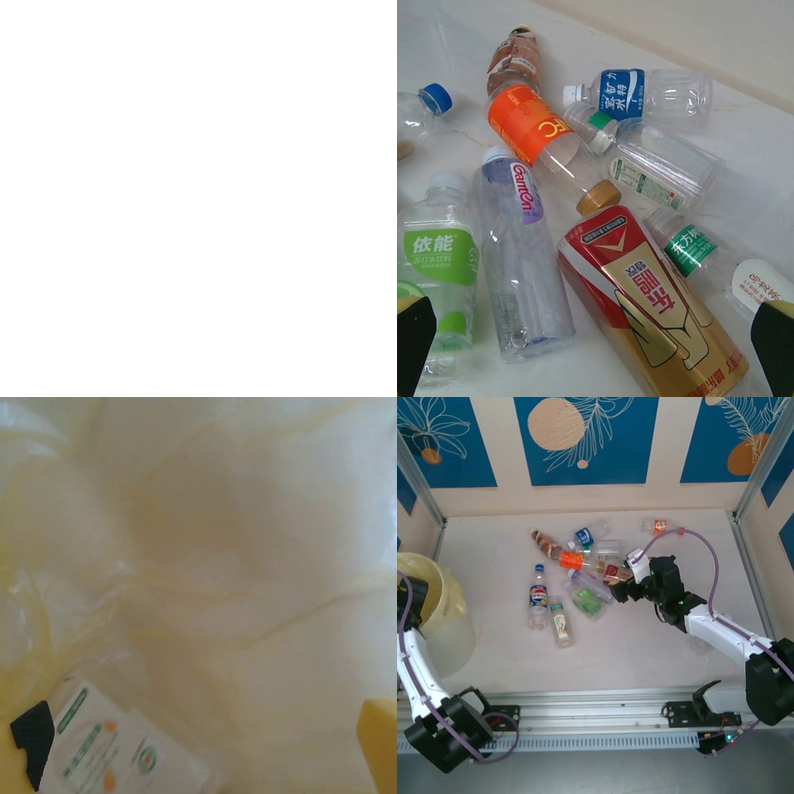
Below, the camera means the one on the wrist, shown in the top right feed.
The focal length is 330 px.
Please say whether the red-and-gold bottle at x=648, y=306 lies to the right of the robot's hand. yes
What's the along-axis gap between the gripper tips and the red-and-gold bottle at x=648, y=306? 0.081 m
